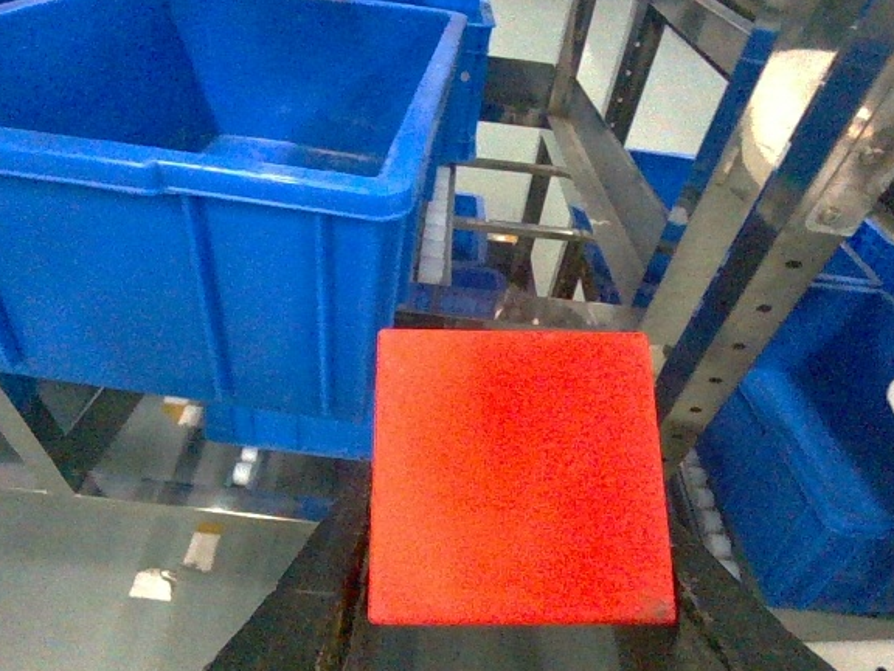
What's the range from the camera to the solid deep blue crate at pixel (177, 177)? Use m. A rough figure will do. 0.27 m.
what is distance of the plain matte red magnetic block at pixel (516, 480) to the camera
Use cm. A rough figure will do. Estimated at 7 cm.
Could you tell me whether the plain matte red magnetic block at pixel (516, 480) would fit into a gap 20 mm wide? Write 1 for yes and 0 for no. 0
